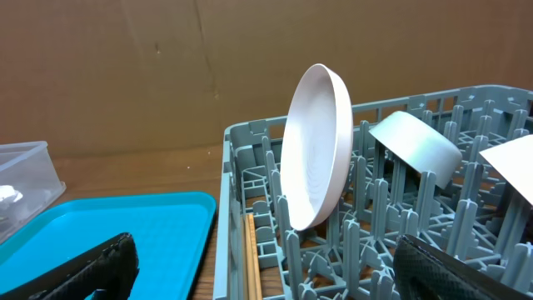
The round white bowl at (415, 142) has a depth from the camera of 31.0 cm.
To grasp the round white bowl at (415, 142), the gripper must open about 4.9 cm.
